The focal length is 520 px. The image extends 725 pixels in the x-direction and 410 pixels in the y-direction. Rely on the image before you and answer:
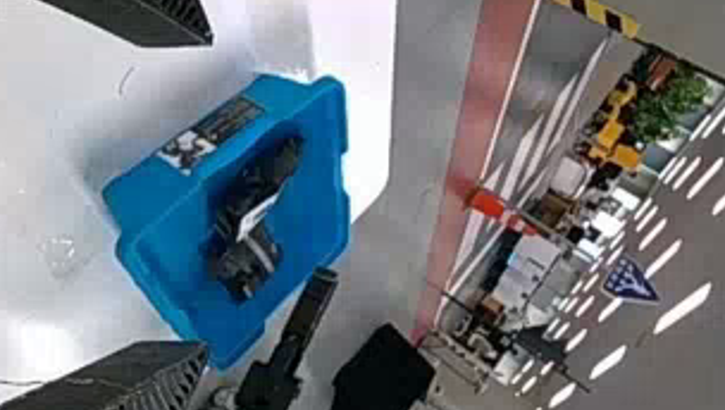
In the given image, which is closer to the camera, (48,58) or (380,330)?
(48,58)

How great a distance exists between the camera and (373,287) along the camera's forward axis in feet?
13.943

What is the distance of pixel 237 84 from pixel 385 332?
4.740 m

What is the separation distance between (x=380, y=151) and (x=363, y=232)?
2566 millimetres

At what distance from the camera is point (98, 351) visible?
0.538 meters

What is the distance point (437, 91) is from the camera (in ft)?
9.860

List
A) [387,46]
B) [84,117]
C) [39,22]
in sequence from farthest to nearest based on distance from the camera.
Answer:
[387,46] > [84,117] > [39,22]

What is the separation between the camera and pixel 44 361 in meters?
0.482

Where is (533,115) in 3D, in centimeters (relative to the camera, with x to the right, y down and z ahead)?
(179.9, -94.4, 529.5)

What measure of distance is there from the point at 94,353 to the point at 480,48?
2.993 metres

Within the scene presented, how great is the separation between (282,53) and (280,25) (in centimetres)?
3.1

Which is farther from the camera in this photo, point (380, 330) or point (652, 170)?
point (652, 170)

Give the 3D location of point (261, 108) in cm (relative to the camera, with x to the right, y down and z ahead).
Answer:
(-8.5, -8.2, 44.4)

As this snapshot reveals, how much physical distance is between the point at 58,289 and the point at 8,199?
113mm

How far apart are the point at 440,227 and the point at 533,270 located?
422.8cm

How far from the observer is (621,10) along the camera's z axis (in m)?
2.242

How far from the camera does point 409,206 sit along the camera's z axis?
12.455 feet

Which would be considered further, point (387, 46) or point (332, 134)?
point (387, 46)

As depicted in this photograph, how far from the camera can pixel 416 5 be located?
7.379ft

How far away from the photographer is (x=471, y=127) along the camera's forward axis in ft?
12.673

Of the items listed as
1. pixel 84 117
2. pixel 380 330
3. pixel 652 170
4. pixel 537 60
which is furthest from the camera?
pixel 652 170

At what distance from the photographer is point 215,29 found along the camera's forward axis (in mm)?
419

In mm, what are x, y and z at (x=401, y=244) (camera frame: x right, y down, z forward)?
(329, 319, 4212)
